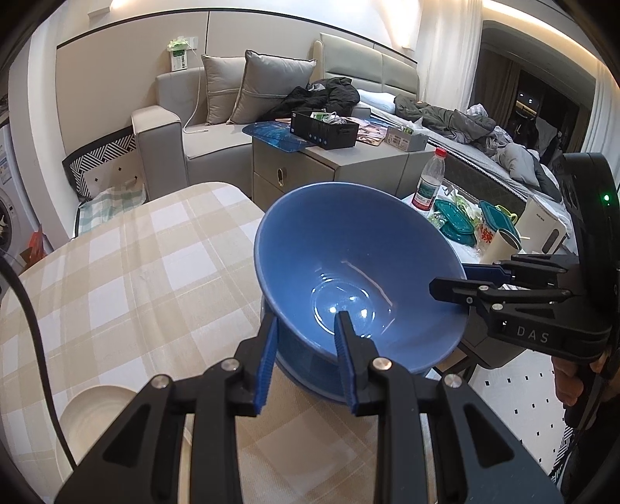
The distance from the camera to the spot at pixel (x=280, y=235) is 18.2 centimeters.
Looking through the camera, the spot at pixel (x=307, y=287) is about 20.7 centimeters away.
Measured from the camera, the farther of the spot at pixel (x=450, y=409) and the spot at pixel (x=347, y=124) is the spot at pixel (x=347, y=124).
In the comparison between the spot at pixel (x=467, y=82) and the spot at pixel (x=346, y=145), the closer to the camera is the spot at pixel (x=346, y=145).
From the viewpoint of this photo, the spot at pixel (x=462, y=118) is 132.1 centimeters away.
